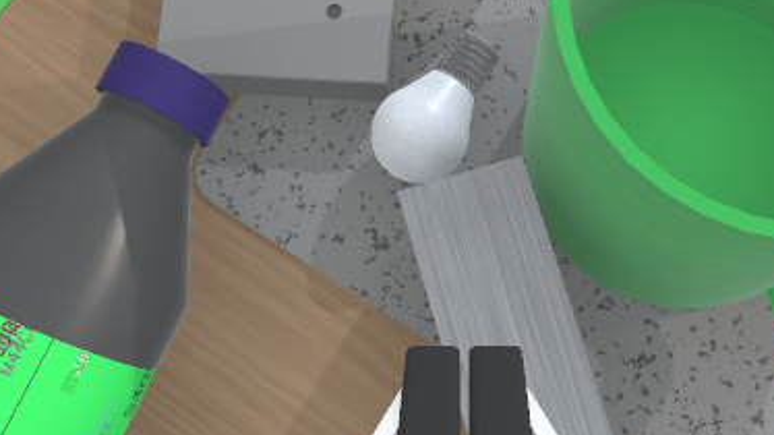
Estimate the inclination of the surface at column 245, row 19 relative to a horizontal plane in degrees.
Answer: Approximately 0°
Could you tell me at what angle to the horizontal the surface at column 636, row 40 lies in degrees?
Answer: Approximately 0°
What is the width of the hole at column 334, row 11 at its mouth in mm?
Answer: Approximately 5 millimeters
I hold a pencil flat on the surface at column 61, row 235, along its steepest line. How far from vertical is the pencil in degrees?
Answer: Approximately 61°
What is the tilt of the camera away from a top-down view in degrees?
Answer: Approximately 13°
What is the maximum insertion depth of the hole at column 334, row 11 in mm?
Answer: Approximately 3 millimeters
